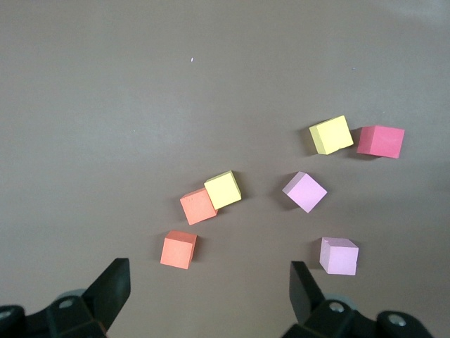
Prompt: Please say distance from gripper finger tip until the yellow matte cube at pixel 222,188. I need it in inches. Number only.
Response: 15.9

